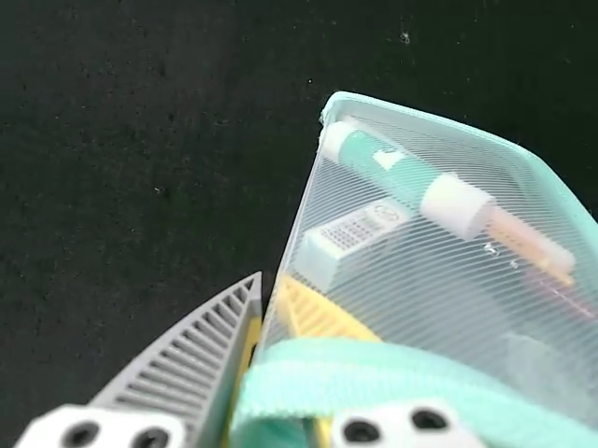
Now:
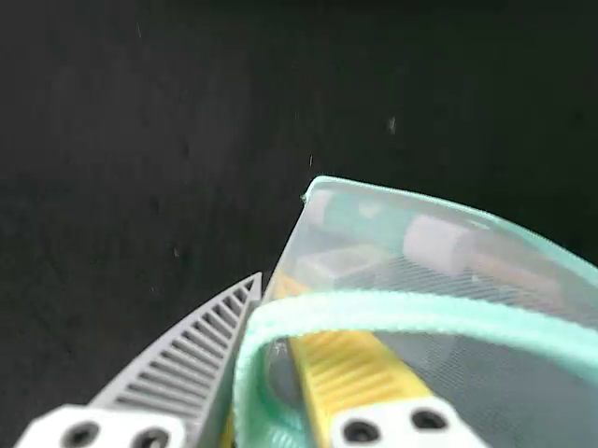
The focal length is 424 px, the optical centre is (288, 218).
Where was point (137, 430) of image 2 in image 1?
on the gripper
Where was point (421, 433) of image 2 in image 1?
on the gripper
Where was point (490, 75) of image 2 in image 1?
out of view
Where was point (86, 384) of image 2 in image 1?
[69, 316]
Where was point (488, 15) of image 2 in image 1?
out of view
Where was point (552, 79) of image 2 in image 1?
out of view
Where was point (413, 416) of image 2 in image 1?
on the gripper
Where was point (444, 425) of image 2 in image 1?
on the gripper
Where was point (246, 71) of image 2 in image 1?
out of view
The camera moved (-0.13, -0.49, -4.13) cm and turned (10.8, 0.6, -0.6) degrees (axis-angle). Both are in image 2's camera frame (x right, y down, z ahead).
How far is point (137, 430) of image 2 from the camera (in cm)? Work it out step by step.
In image 1: it moves with the camera, so can't triangulate
Depth by eye ≈ 7.3 cm
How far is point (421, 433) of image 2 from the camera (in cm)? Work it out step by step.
In image 1: it moves with the camera, so can't triangulate
Depth by eye ≈ 7.0 cm
